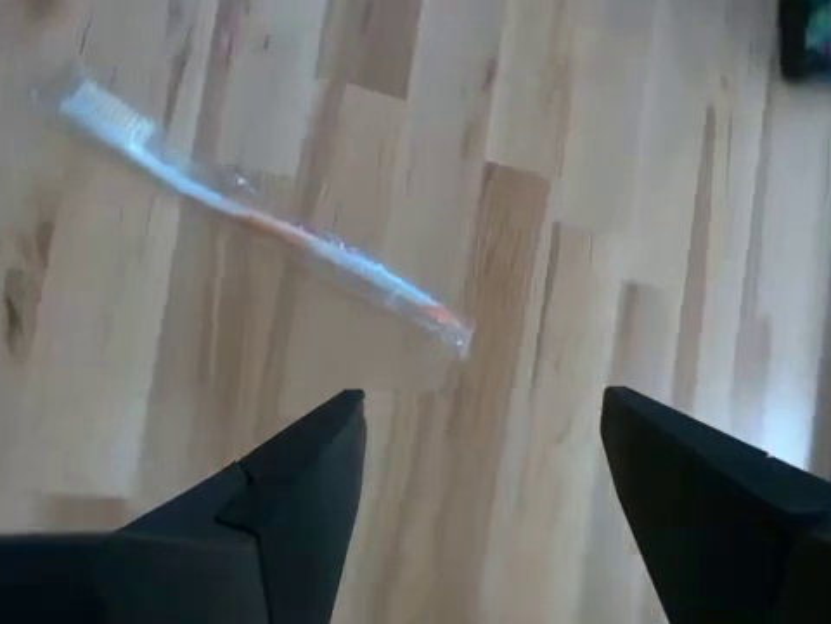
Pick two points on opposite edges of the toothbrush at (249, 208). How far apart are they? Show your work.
Real size: about 20.7 cm
Edge pixels: (51, 83), (467, 346)
Apparent size = sqrt((467 - 51)^2 + (346 - 83)^2) = 492 px
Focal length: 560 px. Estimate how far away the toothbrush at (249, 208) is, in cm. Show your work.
Distance = focal length * real size / apparent size = 560 * 20.7 / 492 = 23.6 cm
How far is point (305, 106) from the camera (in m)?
0.252
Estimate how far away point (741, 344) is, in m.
0.339
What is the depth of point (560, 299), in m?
0.297
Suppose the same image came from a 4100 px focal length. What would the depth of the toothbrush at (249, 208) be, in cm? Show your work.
Distance = focal length * real size / apparent size = 4100 * 20.7 / 492 = 172.5 cm
